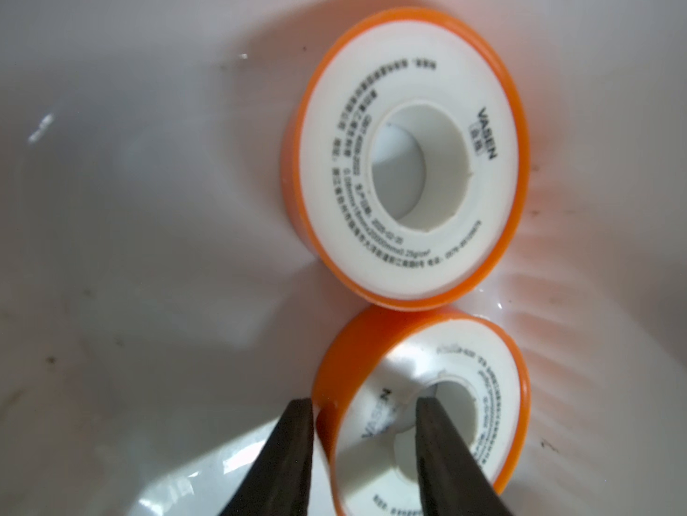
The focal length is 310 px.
Query: How far am I from the tilted spool seen at 495,391, measured at the fingertips? Roughly is fine.
Result: 43 mm from the fingertips.
Query: Forward distance along the tool axis, fingertips to the flat spool seen at 403,268? Roughly is fine.
Result: I'd say 8 mm.
Query: Need the left-right offset of the flat spool seen at 403,268 wrt the fingertips. Roughly is fine.
Result: Looks like 10 mm right.
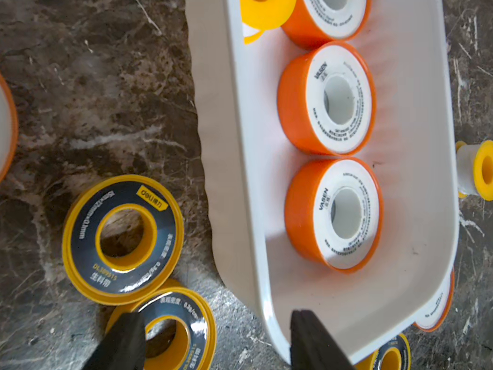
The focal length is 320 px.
Query: How far am I from the white storage box seen at 416,13, measured at the fingertips? Roughly is fine.
Result: 214 mm from the fingertips.
Query: Forward distance along the tool axis, fingertips to the dark-faced yellow spool seen at 175,348? Roughly is fine.
Result: I'd say 43 mm.
Query: Need the left-right offset of the dark-faced yellow spool seen at 175,348 wrt the fingertips. Roughly is fine.
Result: Looks like 21 mm left.
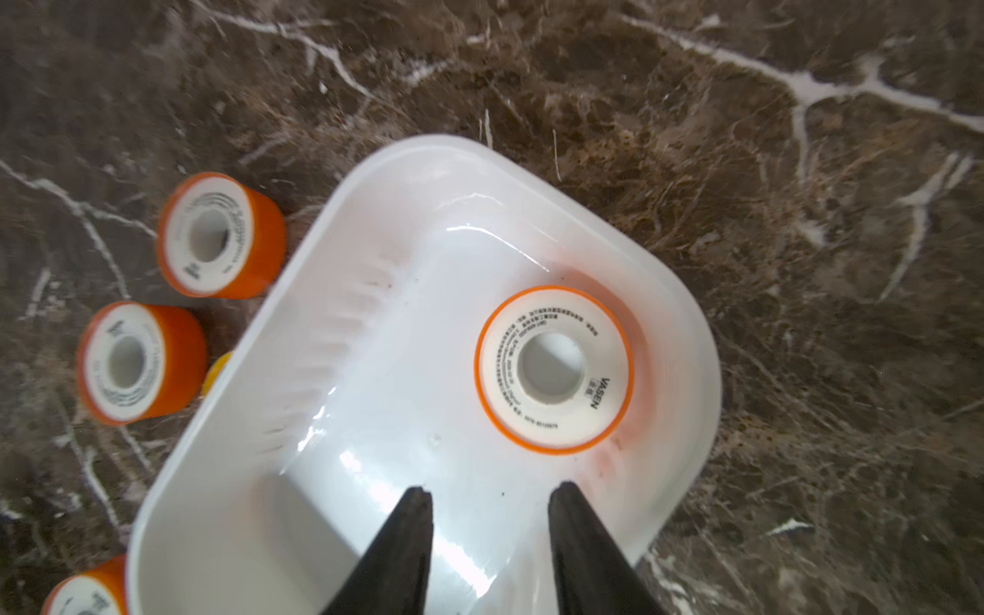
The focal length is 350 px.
Query: How far am I from the boxed spool seen at 554,372, measured at the fingertips? Roughly is fine.
Result: 80 mm from the fingertips.
Query: Forward distance along the tool axis, fingertips to the storage box seen at 693,342? Roughly is fine.
Result: I'd say 35 mm.
Query: Need the left-right offset of the storage box seen at 693,342 wrt the fingertips. Roughly is fine.
Result: Looks like 66 mm right.
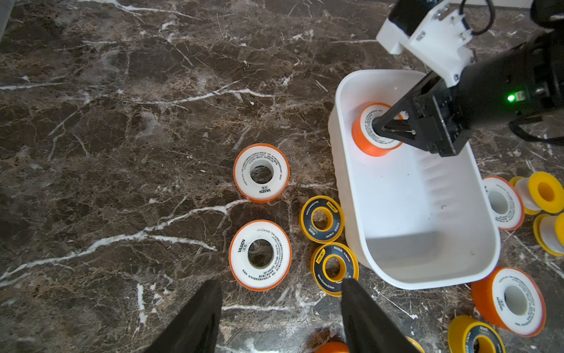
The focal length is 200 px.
Query: How far am I from the white-faced orange spool seen at 260,254, measured at the fingertips? Roughly is fine.
Result: 159 mm from the fingertips.
Query: Forward distance along the tool axis, fingertips to the dark-ringed yellow spool seen at 334,269? Roughly is fine.
Result: I'd say 111 mm.
Query: Need the left-right offset of the dark-ringed yellow spool seen at 334,269 wrt the fingertips. Roughly is fine.
Result: Looks like 70 mm right.
